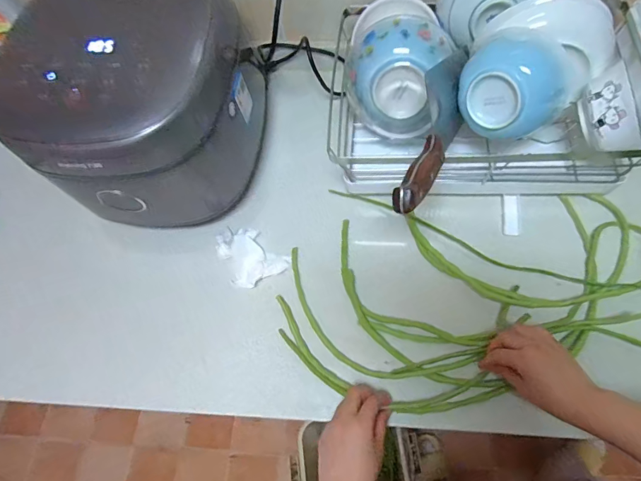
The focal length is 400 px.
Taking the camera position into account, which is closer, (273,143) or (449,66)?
(449,66)

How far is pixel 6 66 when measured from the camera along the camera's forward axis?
1.589 feet

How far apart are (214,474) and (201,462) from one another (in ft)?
0.172

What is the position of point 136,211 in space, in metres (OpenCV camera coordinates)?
(-0.232, -0.038, 0.538)

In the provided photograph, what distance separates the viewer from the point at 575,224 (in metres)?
0.546

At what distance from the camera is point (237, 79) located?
55.0 cm

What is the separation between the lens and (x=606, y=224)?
53.8 centimetres

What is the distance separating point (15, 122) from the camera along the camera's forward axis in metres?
0.465

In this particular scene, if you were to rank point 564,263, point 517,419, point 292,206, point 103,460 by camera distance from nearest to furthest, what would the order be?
point 517,419
point 564,263
point 292,206
point 103,460

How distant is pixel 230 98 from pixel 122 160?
15.1 centimetres

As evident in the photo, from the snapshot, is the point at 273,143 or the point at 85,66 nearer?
the point at 85,66

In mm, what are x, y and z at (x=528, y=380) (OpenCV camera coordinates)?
(226, 151, 410)

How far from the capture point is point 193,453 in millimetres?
1285

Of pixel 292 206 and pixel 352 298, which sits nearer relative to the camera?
pixel 352 298

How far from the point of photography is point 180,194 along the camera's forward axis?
548 mm

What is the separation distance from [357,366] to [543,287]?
0.280 metres

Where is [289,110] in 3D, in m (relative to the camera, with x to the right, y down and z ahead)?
(-0.050, -0.224, 0.697)

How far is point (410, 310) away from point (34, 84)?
52.4 centimetres

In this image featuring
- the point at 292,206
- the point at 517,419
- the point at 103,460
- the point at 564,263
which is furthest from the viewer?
the point at 103,460

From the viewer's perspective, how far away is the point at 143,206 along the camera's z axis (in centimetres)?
53.3

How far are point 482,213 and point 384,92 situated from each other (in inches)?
9.01

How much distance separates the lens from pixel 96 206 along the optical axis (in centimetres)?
55.0
